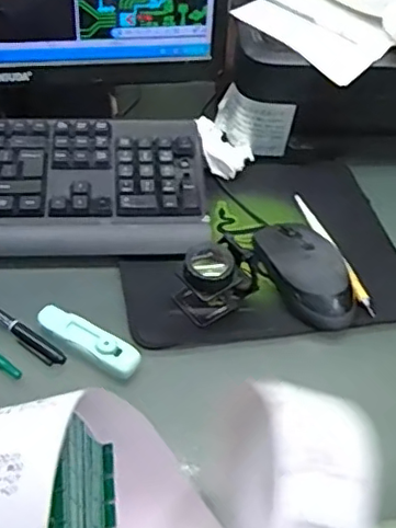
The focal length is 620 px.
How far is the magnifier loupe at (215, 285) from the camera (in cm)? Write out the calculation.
Edges: (186, 315), (251, 251)
True span ≈ 7.4 cm
Span in pixels = √((251 - 186)² + (315 - 251)²) = 91 px
Distance = focal length × true span / span in pixels = 620 × 7.4 / 91 = 50.4 cm
